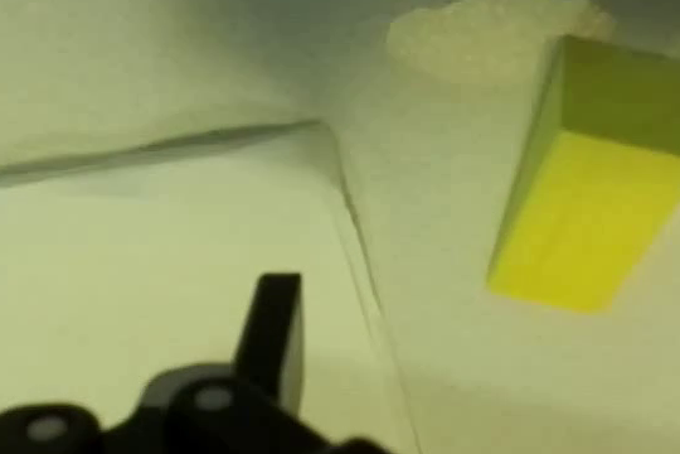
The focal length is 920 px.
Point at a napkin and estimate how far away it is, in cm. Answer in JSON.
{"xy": [131, 265], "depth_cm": 22.6}
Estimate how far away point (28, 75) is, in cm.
20.2
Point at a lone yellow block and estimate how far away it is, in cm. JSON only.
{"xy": [603, 177], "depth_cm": 18.0}
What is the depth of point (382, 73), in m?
0.196
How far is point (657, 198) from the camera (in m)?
0.182
